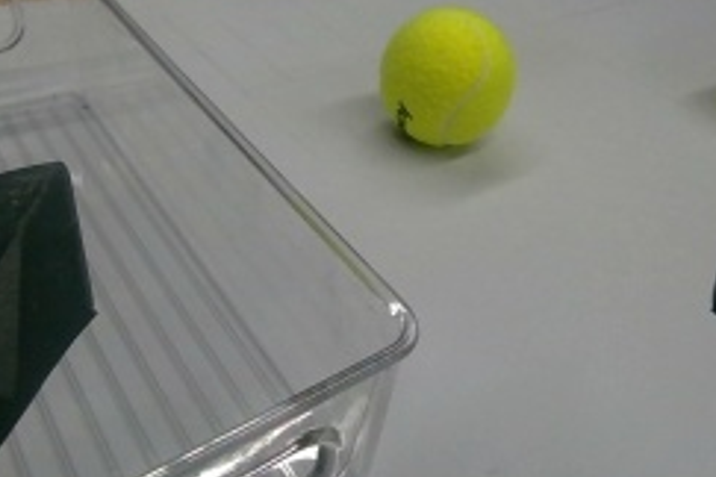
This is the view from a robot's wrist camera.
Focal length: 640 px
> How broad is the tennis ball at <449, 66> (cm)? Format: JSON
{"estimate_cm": 6.2}
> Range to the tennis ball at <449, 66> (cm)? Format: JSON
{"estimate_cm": 28.8}
